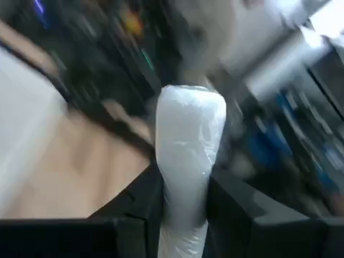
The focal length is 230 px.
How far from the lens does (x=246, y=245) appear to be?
6.2 cm

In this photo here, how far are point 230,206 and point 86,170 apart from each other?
0.55 meters

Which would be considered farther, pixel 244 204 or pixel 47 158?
pixel 47 158

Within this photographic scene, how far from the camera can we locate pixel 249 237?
6.1 centimetres

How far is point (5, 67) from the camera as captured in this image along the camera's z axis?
0.30 m

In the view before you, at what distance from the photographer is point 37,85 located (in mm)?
316

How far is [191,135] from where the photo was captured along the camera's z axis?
0.09 m

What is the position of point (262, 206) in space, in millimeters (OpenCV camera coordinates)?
(25, 22, 65)

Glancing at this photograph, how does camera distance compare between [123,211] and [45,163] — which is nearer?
[123,211]

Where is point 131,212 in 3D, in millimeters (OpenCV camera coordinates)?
(-11, 22, 60)

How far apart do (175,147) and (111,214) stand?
3.7 centimetres

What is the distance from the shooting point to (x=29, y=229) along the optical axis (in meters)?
0.03

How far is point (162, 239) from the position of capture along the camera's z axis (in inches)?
3.94

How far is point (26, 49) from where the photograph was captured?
2.179ft

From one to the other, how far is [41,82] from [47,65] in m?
0.45

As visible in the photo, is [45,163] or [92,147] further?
[92,147]

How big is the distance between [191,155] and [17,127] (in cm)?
34.7
